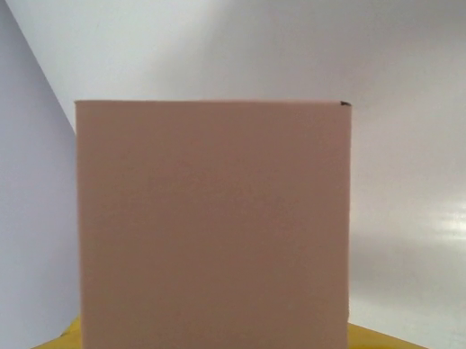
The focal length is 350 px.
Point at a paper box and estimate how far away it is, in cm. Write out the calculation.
Pixel: (212, 250)
Edges: (81, 256), (347, 256)
Size in the image = 347 - 81 = 266 px
Real size ≈ 4.2 cm
Depth = focal length × real size / size in the image = 350 × 4.2 / 266 = 5.5 cm
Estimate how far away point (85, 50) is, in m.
0.409
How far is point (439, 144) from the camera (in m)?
0.145
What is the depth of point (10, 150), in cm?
61.5
